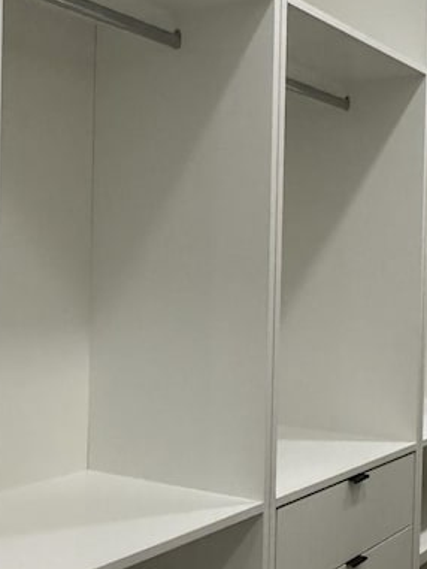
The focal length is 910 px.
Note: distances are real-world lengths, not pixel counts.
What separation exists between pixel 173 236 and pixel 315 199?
28.4 inches

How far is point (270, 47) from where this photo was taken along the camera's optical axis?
158cm

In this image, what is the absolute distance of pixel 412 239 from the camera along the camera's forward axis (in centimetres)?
215

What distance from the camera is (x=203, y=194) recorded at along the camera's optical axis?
1.66 m

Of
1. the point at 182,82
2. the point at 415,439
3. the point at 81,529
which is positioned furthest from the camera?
the point at 415,439

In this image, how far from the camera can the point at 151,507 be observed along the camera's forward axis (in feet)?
5.15

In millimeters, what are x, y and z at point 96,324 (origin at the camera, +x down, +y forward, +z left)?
(79, 1811, 225)

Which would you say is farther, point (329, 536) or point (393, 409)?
point (393, 409)

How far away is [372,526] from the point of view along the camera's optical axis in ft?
6.42

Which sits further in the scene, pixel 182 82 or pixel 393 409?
pixel 393 409

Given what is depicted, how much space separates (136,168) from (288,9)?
1.34 ft

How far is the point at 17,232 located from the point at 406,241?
94 centimetres

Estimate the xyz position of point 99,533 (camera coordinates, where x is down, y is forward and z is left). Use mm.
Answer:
(380, 1416, 172)

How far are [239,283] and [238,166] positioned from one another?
0.21 meters

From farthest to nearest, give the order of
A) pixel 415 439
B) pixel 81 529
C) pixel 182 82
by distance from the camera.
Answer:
pixel 415 439
pixel 182 82
pixel 81 529

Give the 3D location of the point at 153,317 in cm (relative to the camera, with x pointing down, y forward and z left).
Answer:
(6, 174, 11)

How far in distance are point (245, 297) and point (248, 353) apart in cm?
10

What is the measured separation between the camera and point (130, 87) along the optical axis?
1.76 m

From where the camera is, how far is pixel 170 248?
1712mm

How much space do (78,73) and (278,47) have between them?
42 centimetres

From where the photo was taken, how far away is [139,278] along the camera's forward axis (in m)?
1.76

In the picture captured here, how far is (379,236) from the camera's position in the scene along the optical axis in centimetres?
220

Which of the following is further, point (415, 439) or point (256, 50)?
point (415, 439)
